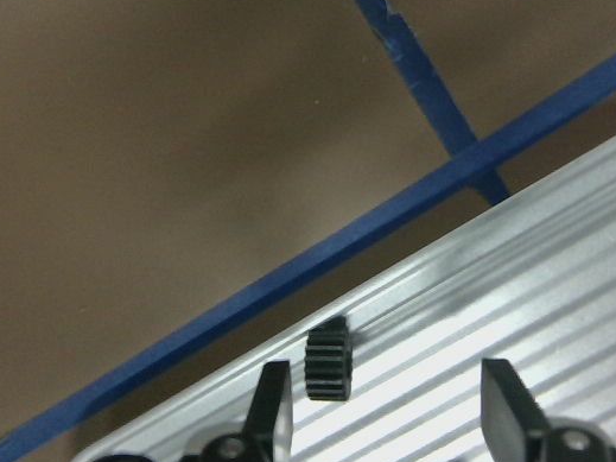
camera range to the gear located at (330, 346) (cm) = 17
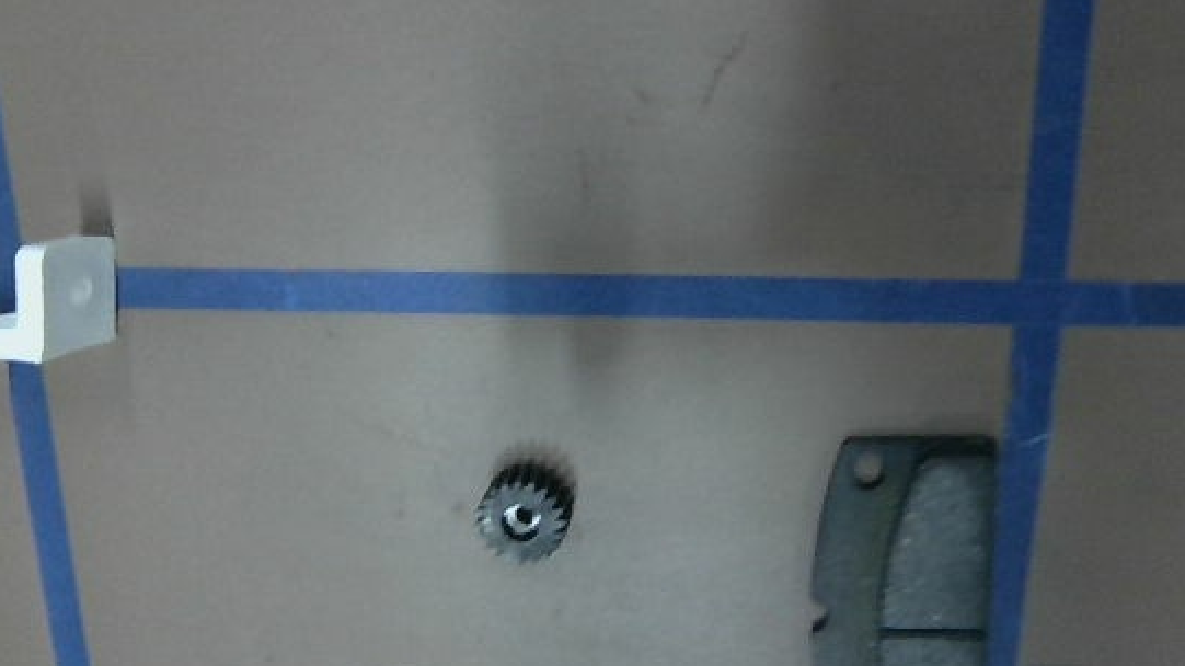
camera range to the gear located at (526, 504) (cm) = 26
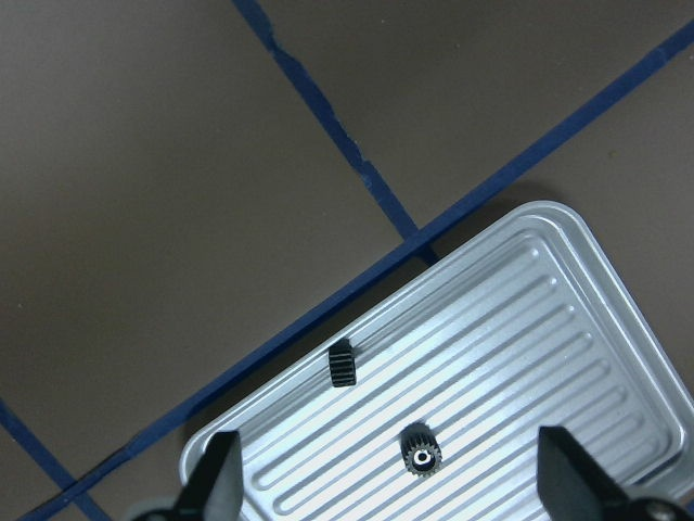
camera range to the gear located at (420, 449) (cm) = 28
